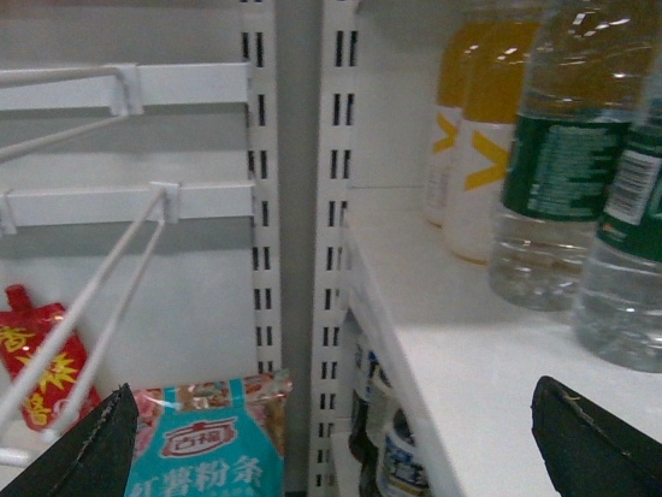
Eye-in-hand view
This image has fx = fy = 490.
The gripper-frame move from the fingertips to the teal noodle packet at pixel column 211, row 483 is 75 millimeters to the left, 287 millimeters down and 214 millimeters forward.
